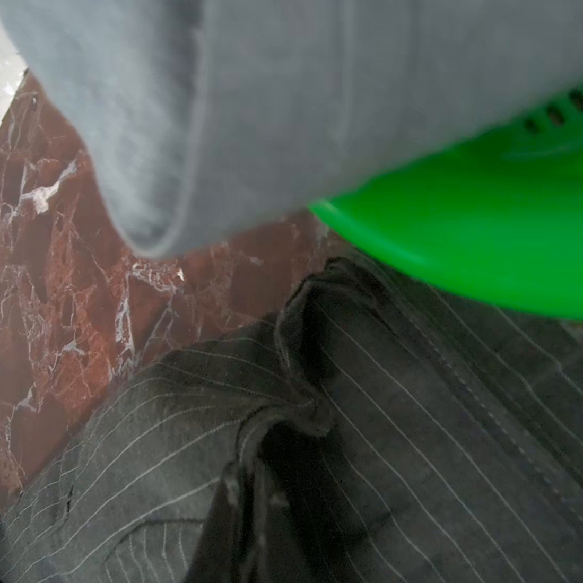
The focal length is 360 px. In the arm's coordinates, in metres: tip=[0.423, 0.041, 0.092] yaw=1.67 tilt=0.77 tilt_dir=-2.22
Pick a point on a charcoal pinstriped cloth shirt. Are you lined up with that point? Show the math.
Charcoal pinstriped cloth shirt: at (466, 460)
Spot straight below the gripper: (328, 407)
Offset right in the image ≈ 0.048 m
Offset up in the image ≈ -0.011 m
Image right, in the arm's axes = (cos(yaw), sin(yaw)) = (cos(1.67), sin(1.67)) = (-0.099, 0.995)
Image up, in the arm's axes = (-sin(yaw), cos(yaw)) = (-0.995, -0.099)
Move = offset right × image right + offset up × image up = 0.048 × (-0.099, 0.995) + (-0.011) × (-0.995, -0.099) = (0.006, 0.049) m
New position = tip + move = (0.423, 0.041) + (0.006, 0.049) = (0.429, 0.090) m
Length of the move = √(0.006² + 0.049²) = 0.049 m
Lined up (within 0.02 m)? 0.049 ≥ 0.02, so no
